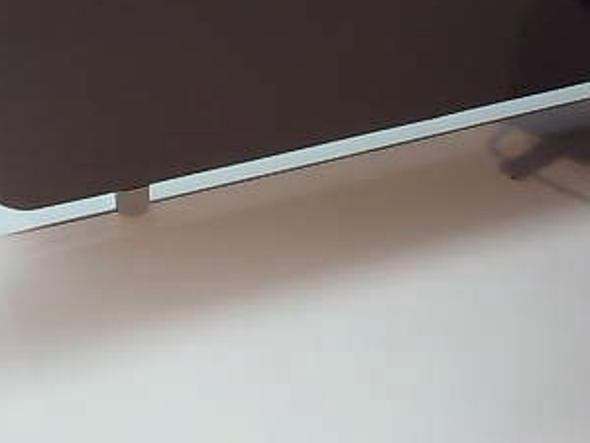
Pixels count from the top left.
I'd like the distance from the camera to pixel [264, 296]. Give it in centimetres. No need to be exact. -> About 53 cm.
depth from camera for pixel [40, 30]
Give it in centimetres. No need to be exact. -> Its depth is about 50 cm.
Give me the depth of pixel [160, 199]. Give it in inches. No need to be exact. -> Looks like 24 in.
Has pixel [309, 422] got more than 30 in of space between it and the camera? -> No
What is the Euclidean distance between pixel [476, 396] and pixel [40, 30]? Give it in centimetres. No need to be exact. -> Just about 31 cm.
